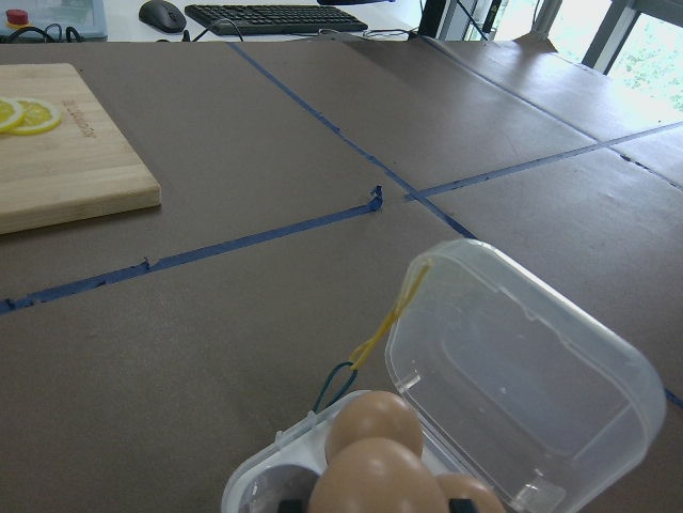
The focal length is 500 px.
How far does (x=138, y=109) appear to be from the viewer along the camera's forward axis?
0.494 meters

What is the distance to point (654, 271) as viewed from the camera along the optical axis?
48.1cm

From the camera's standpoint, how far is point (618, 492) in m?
0.282

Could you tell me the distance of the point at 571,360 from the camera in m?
0.180

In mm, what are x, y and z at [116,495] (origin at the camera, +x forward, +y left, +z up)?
(220, 100, -105)

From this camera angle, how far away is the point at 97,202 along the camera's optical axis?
353 millimetres

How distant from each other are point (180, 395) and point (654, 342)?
1.179 ft

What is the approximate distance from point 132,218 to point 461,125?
17.88 inches

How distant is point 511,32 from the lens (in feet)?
3.879

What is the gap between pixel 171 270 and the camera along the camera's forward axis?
13.16 inches

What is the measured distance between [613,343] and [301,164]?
36.9 cm

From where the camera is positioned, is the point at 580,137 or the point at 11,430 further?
the point at 580,137

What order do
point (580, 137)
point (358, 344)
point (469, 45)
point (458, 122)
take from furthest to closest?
point (469, 45) > point (580, 137) > point (458, 122) > point (358, 344)

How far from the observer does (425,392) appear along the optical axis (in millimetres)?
249

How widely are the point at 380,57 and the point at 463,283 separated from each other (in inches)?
27.59

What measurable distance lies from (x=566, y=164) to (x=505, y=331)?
511 mm

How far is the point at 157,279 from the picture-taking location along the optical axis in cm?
32.6

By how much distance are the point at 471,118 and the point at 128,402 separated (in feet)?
1.927

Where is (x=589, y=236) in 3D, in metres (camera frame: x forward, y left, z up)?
(0.505, -0.252, 0.023)

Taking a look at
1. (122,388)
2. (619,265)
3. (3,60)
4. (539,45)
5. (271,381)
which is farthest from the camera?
(539,45)

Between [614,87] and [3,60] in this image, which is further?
[614,87]

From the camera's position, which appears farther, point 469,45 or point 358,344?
point 469,45

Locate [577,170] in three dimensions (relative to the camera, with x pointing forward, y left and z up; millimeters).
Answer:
(632, -301, 113)
